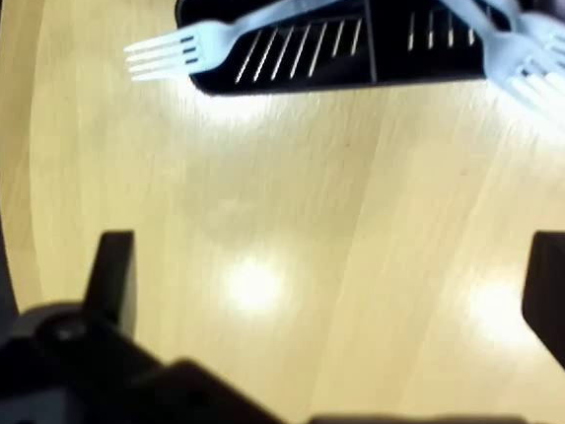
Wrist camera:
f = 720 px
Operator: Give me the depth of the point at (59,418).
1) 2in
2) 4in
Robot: 2
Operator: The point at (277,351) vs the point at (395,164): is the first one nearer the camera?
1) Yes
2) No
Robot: 2
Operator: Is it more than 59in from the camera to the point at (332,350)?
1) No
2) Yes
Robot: 1
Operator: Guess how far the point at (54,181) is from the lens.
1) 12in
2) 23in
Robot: 2
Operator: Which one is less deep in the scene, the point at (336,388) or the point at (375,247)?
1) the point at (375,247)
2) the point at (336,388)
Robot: 1
